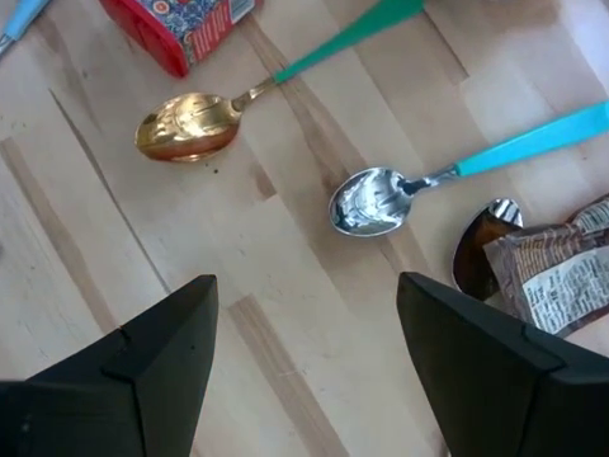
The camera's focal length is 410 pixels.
> What depth would a depth sensor at the camera report for pixel <457, 71>? A rough figure will do.
268 mm.
> Can you tell if pixel <557, 340> is more than 40 mm away from the camera?
Yes.
> Could you tell me how far apart the gold spoon located at <192, 126> and pixel <161, 356> really are? A rough figure will do.
178 mm.
> Tell me: the turquoise handle located at <541, 137> or the gold spoon located at <192, 126>, which is nearer the camera?
The gold spoon.
> i need the depth for pixel <364, 118>
A rough figure will do.
260 mm.
